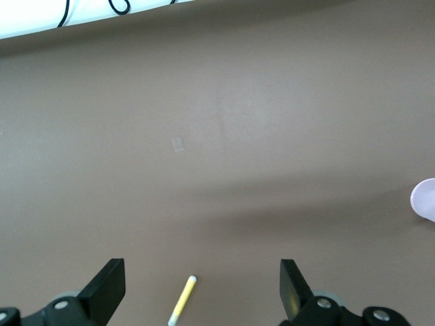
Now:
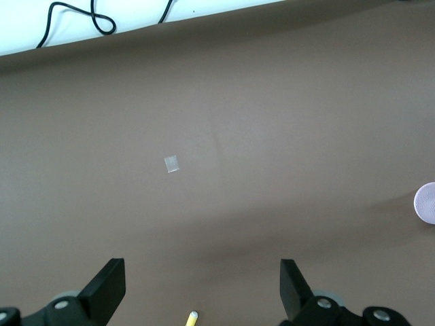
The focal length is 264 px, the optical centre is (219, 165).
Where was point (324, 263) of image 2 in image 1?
[315, 245]
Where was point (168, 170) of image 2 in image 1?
[175, 150]
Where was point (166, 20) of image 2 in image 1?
[178, 1]
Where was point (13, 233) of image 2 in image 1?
[42, 196]
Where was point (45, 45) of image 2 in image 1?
[65, 24]
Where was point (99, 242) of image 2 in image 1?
[113, 210]
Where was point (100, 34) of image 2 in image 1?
[115, 14]
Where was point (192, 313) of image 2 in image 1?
[190, 277]
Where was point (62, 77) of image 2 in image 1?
[80, 57]
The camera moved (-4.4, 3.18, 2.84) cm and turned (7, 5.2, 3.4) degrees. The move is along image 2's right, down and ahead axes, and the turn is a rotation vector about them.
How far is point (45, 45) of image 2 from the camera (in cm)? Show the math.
In image 1: (65, 24)
Lens distortion: small
Without the rotation = (65, 24) rotated by (-7, -5.2, -3.4) degrees = (33, 66)
Parallax in y = 66 - 45 = 21 px
Pixels from centre = 66 - 165 = -99 px
Depth = (focal length * move down - pixels from centre * move ahead) / parallax = (264 * 3.18 - (-99) * 2.84) / 21 = (839.52 - (-281.16)) / 21 = 1120.68 / 21 = 53.4 cm
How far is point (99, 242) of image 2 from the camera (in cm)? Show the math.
In image 1: (113, 210)
Lens distortion: small
Without the rotation = (113, 210) rotated by (-7, -5.2, -3.4) degrees = (84, 254)
Parallax in x = 84 - 99 = -15 px
Pixels from centre = 84 - 219 = -135 px
Depth = (focal length * move right - pixels from centre * move ahead) / parallax = (264 * (-4.4) - (-135) * 2.84) / (-15) = (-1161.6 - (-383.4)) / (-15) = -778.2 / (-15) = 51.9 cm
